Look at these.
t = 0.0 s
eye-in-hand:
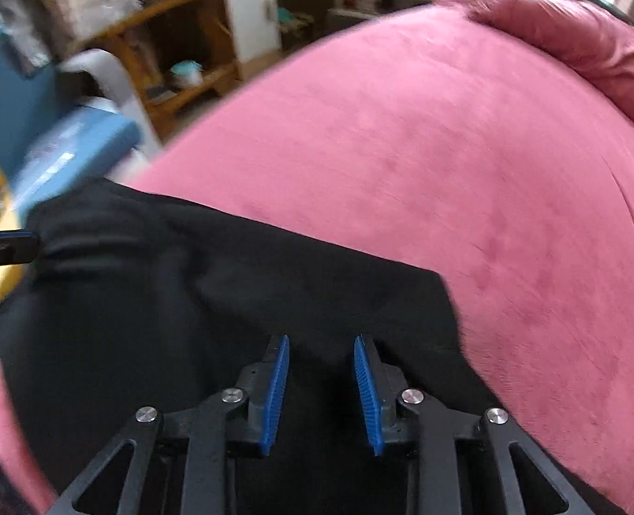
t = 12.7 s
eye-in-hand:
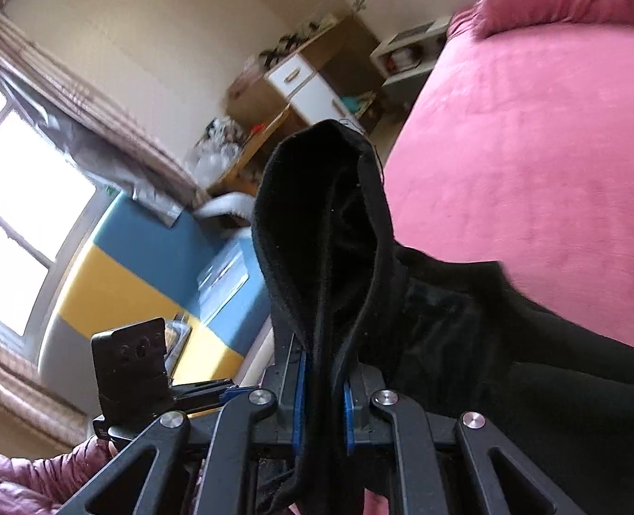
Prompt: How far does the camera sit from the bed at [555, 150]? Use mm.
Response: Estimated at 273 millimetres.

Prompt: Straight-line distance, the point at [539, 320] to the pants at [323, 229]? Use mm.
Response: 199 millimetres

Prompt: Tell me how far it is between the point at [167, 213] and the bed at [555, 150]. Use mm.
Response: Close to 1298 millimetres.

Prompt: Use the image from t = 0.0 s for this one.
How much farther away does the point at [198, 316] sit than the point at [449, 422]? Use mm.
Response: Close to 85 millimetres.

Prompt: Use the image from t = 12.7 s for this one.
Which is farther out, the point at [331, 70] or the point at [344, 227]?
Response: The point at [331, 70] is further.

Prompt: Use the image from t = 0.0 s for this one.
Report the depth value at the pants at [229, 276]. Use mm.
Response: Roughly 161 millimetres.

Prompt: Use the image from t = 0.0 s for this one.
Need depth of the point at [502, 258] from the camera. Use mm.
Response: Estimated at 161 millimetres.

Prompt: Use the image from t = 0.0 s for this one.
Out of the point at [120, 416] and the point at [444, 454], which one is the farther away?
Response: The more distant is the point at [120, 416].

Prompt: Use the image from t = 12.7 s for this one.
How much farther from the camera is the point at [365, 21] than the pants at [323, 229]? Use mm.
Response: The point at [365, 21] is farther by 1200 millimetres.

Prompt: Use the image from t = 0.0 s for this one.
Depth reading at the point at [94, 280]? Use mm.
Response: Approximately 163 millimetres.

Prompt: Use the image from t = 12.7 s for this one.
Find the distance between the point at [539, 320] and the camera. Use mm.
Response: Approximately 176 millimetres.

